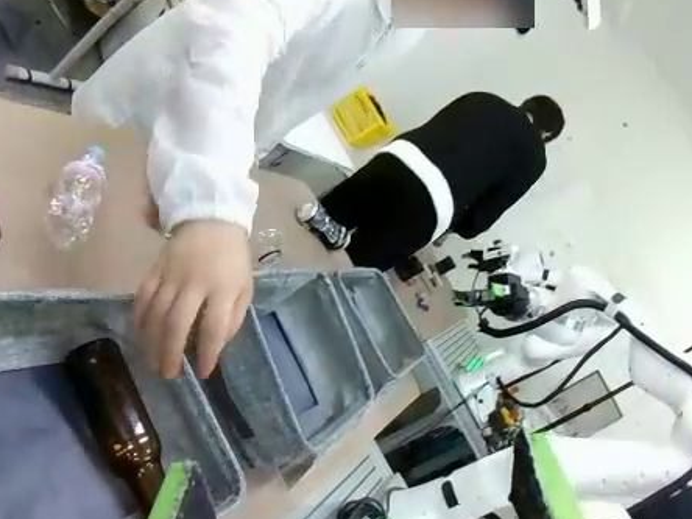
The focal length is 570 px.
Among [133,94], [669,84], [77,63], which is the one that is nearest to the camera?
[133,94]

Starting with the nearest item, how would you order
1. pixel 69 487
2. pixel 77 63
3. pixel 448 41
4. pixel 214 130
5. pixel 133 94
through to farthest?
pixel 69 487, pixel 214 130, pixel 133 94, pixel 77 63, pixel 448 41

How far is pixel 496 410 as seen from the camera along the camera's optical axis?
226.6 cm

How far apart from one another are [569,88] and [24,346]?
10.774 ft

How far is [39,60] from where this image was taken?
6.919 ft

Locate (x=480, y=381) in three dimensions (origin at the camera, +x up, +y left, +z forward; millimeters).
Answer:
(-484, -547, 2203)

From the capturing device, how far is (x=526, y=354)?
207.9cm

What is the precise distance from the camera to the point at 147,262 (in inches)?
27.19

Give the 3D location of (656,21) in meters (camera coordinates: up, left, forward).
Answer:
(1.268, -1.601, 2.454)

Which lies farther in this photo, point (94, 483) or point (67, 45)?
point (67, 45)

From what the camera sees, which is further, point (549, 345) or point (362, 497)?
point (549, 345)

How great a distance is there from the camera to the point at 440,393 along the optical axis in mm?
2183

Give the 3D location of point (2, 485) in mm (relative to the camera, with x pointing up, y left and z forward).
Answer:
(-169, 267, 356)

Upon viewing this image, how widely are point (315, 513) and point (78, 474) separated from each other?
58.9 centimetres

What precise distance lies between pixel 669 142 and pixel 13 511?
135.35 inches

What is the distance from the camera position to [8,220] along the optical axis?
514mm

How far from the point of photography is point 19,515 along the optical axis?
353 millimetres

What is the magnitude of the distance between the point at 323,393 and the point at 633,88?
9.706 feet

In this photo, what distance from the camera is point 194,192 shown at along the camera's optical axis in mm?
496

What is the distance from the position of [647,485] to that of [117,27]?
8.697ft

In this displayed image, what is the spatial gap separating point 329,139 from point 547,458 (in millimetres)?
2000

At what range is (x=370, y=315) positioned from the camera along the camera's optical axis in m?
1.250
